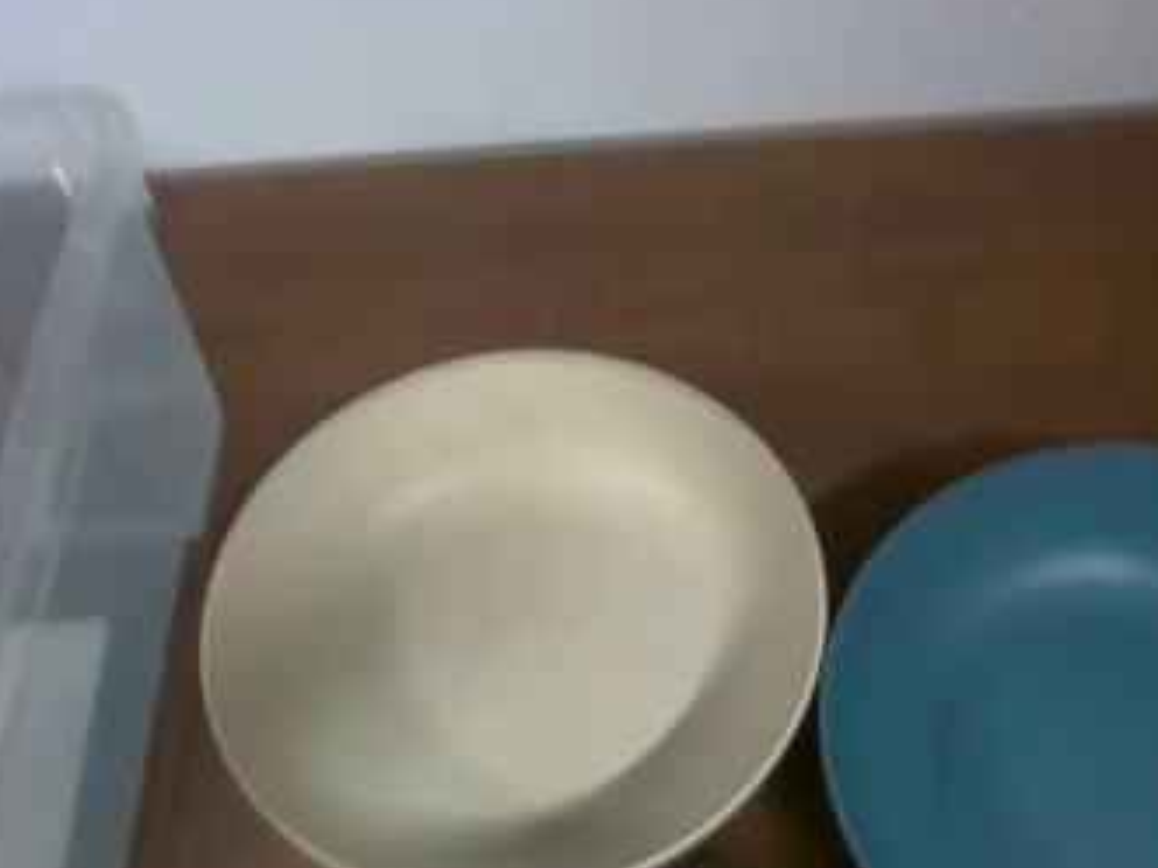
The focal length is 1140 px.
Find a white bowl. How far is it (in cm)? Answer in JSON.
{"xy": [516, 600], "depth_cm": 42.2}
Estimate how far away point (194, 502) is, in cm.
44.1
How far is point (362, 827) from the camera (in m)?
0.369
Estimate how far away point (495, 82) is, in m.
0.524
